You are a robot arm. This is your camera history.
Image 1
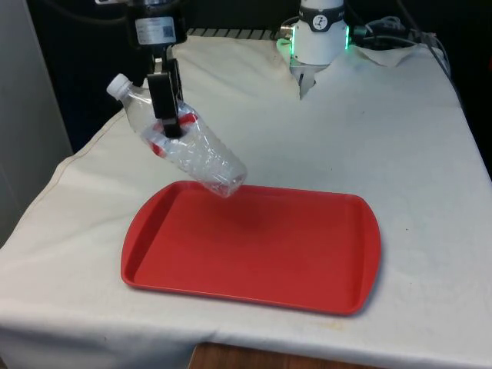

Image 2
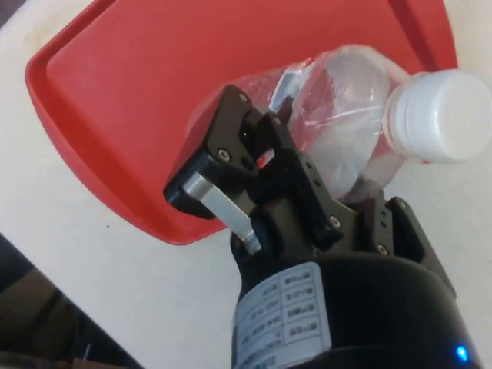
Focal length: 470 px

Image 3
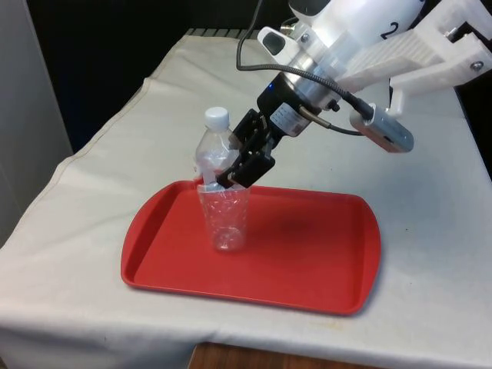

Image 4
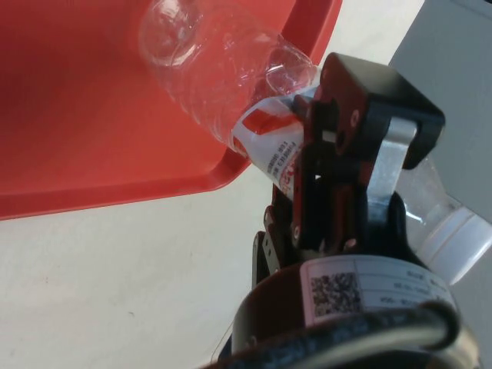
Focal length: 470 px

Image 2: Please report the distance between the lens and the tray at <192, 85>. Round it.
0.46 meters.
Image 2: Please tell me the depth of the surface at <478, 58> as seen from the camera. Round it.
0.39 meters.
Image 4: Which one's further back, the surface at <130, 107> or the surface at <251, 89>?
The surface at <130, 107>.
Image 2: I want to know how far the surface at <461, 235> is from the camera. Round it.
0.48 meters.
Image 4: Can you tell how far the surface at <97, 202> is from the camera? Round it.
0.35 meters.
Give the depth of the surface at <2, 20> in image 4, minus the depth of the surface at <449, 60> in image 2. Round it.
-0.14 meters.
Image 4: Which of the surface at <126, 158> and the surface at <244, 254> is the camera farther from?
The surface at <244, 254>.
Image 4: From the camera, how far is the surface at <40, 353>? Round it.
0.45 meters.
